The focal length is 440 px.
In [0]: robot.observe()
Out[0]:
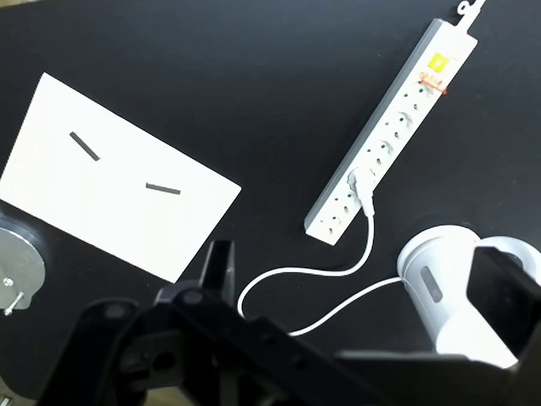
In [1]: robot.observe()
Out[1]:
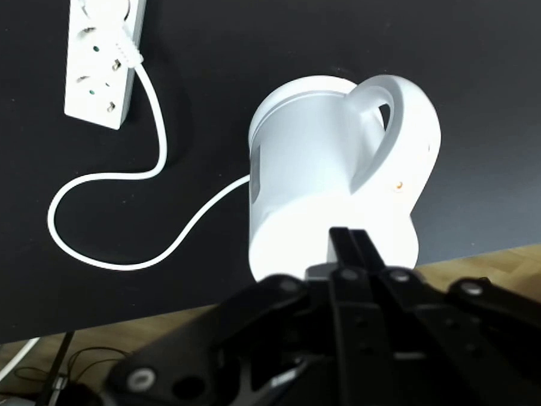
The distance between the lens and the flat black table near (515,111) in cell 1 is 0.440 metres.
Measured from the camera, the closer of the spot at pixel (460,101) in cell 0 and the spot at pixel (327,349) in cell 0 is the spot at pixel (460,101) in cell 0.
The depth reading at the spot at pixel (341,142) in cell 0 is 0.619 metres.
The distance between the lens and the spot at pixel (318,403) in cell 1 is 0.082 metres.
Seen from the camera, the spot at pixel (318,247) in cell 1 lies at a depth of 0.300 metres.
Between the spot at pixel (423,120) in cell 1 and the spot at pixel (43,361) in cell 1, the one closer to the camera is the spot at pixel (423,120) in cell 1.
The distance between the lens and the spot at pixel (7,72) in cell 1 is 0.417 metres.
